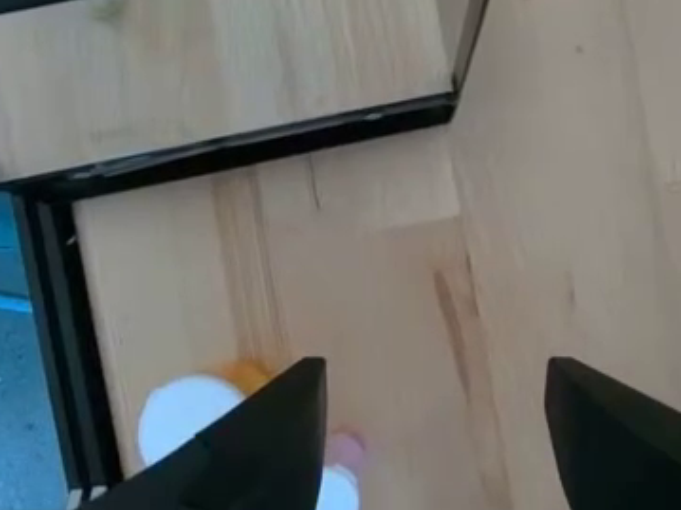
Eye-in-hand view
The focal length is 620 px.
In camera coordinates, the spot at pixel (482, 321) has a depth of 12 inches.
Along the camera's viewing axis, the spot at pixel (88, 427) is 13 inches out.
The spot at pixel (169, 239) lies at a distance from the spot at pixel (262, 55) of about 4 inches.
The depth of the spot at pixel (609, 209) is 11 inches.
